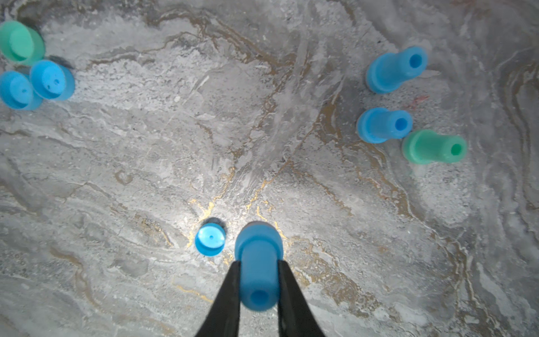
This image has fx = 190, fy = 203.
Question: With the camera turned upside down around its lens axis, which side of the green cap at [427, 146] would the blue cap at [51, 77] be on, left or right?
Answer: right

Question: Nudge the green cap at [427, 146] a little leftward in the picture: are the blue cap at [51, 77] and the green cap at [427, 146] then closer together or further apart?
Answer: closer together

